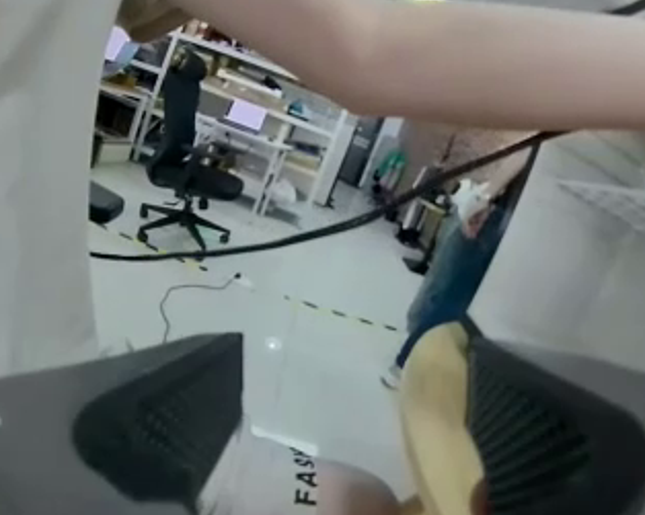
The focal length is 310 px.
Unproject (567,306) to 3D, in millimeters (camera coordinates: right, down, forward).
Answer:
(359, 89, 387)

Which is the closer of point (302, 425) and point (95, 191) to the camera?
point (95, 191)

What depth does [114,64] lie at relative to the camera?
2.111 m

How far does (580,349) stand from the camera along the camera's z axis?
1.255ft

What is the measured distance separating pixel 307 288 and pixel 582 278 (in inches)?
68.50

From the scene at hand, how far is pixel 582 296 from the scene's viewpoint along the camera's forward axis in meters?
0.382

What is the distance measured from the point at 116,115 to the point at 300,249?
2332mm

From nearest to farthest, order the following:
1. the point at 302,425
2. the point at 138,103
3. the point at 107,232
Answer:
the point at 302,425 < the point at 107,232 < the point at 138,103

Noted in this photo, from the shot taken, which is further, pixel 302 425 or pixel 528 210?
pixel 302 425

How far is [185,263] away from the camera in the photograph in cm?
171.9

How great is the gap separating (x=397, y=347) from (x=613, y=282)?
1522 millimetres

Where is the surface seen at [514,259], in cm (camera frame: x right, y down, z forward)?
(25.6, 1.1, 37.4)

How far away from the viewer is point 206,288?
1.614 metres

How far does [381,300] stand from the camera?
226.8 cm

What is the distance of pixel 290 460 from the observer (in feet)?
1.177

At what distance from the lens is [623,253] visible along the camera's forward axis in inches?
13.57

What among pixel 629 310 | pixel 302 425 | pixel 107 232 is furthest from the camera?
pixel 107 232

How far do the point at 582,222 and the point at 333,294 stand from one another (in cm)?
179.2

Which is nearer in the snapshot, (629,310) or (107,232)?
(629,310)

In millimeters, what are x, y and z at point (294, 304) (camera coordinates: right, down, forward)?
(-161, 275, 1821)

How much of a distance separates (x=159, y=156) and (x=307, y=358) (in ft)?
4.190

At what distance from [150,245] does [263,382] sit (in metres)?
1.026

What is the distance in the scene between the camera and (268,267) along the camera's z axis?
208.1cm
